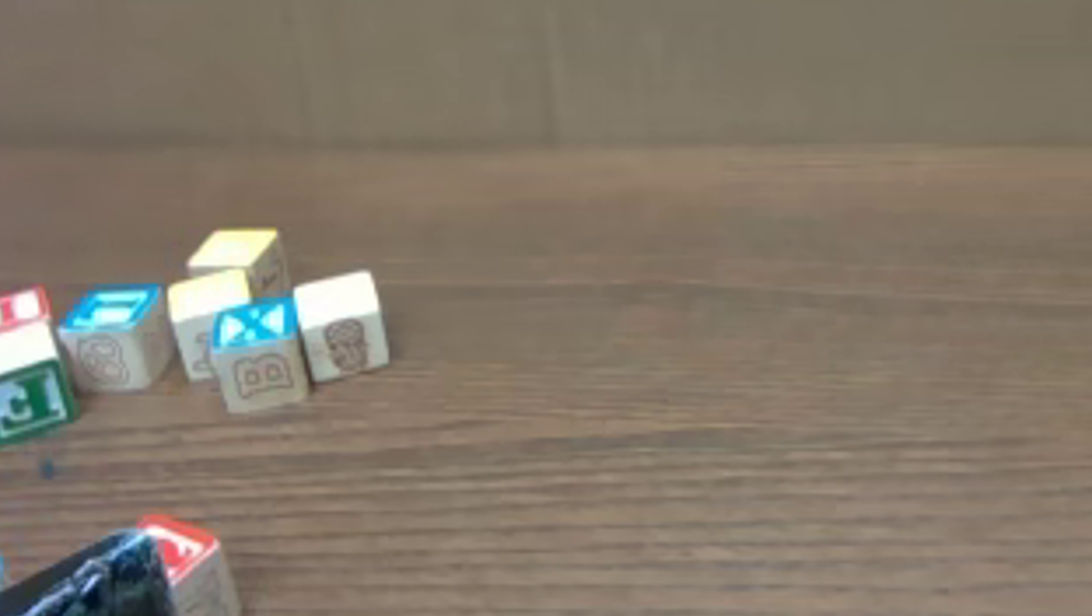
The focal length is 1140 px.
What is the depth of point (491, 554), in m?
0.357
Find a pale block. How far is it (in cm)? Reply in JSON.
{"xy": [253, 337], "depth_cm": 42.6}
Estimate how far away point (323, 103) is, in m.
0.660
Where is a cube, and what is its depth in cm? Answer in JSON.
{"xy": [113, 330], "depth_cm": 43.7}
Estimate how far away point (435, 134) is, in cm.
65.8
